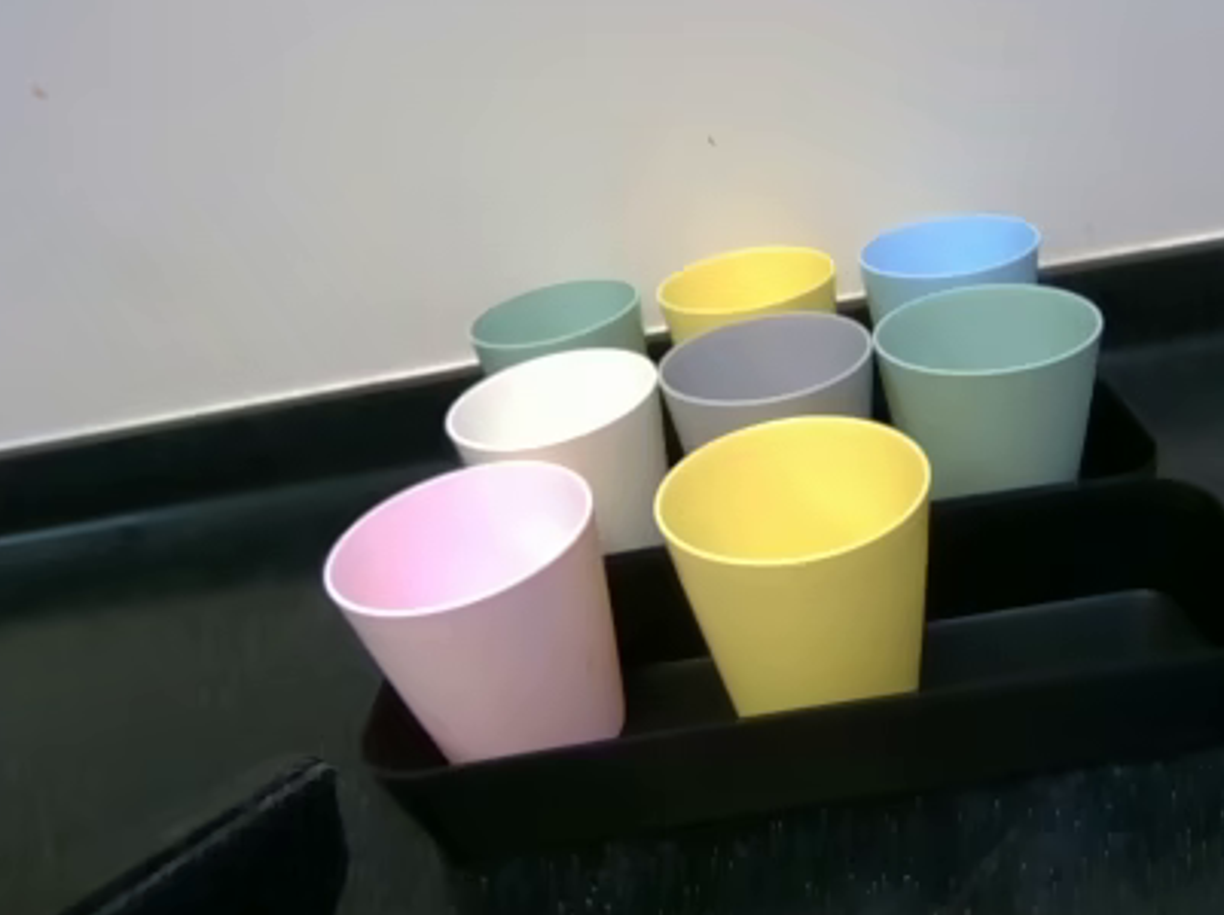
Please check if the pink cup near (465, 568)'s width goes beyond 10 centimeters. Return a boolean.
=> false
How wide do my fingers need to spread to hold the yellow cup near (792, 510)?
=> 6.7 centimeters, roughly.
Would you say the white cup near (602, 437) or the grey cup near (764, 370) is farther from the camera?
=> The grey cup sits farther back.
